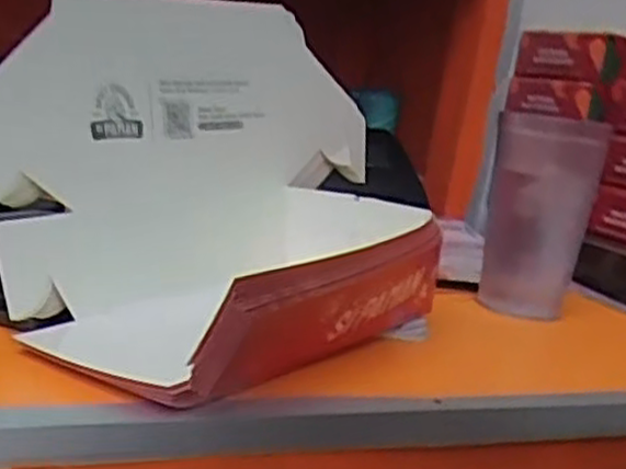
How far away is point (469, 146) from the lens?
0.967m

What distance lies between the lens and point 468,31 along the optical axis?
0.908 meters

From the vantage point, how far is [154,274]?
0.649m

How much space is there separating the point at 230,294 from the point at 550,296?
1.258ft

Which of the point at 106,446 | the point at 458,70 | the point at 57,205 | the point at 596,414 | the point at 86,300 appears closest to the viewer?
the point at 106,446

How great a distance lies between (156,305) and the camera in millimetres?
673

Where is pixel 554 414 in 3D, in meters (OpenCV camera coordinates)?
(0.128, 0.096, 0.445)

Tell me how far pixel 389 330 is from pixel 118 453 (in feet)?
0.714

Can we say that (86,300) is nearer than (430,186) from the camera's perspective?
Yes

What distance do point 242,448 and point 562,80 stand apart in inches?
38.23

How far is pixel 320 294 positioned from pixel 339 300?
2.7cm

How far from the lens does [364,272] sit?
1.387 ft

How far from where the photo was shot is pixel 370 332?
49.2cm

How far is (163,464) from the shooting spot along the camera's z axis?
35.8 centimetres

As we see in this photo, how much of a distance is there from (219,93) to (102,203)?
0.120 metres

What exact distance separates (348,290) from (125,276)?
28.0cm

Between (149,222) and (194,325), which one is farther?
(194,325)

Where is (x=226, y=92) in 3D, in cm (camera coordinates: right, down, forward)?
(-5.7, -9.4, 54.6)

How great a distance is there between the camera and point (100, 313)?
66.7 cm

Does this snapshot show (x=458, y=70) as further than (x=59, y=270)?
Yes

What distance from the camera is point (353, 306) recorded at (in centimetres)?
43.4

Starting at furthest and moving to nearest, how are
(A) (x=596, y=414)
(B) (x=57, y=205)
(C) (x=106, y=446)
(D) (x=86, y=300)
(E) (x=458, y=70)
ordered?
(E) (x=458, y=70)
(D) (x=86, y=300)
(B) (x=57, y=205)
(A) (x=596, y=414)
(C) (x=106, y=446)

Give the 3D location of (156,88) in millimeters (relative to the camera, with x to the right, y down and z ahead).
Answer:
(-94, -88, 493)
